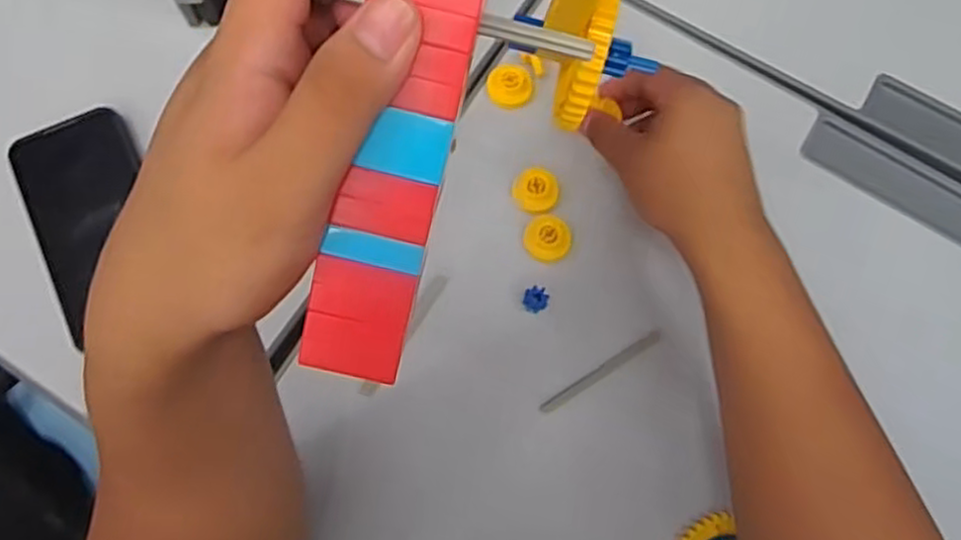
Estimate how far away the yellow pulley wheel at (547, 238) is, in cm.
49.7
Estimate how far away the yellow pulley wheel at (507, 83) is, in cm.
52.2
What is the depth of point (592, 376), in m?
0.48
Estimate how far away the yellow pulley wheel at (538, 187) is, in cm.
50.5
